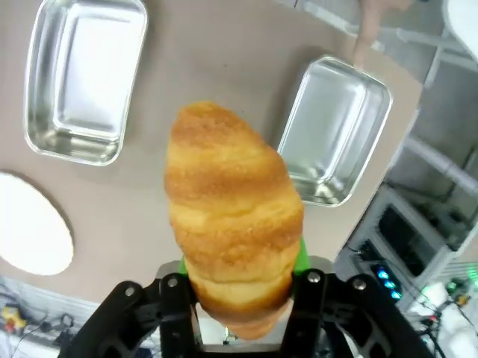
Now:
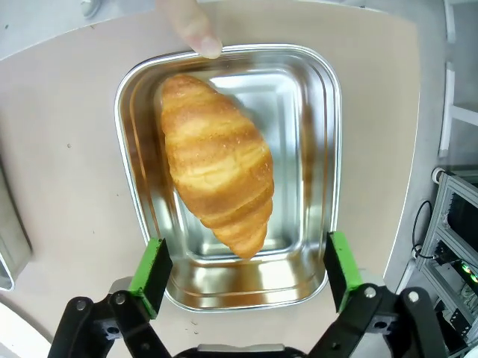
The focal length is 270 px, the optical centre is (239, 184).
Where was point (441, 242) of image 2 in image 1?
[368, 240]
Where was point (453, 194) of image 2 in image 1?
[389, 203]
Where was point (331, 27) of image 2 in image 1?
[390, 70]
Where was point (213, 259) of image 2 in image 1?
hidden
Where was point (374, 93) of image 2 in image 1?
[394, 108]
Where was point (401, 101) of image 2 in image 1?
[404, 117]
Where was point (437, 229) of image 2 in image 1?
[368, 229]
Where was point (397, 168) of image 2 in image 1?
[390, 151]
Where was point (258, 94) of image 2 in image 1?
[348, 87]
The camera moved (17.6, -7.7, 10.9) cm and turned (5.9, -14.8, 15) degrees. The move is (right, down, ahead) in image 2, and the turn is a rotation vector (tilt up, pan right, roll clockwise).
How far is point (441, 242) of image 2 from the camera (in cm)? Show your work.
In image 1: (368, 240)
Lens distortion: too large to triangulate
Depth ≈ 113.1 cm
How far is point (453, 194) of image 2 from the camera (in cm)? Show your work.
In image 1: (389, 203)
Lens distortion: too large to triangulate
Depth ≈ 102.6 cm
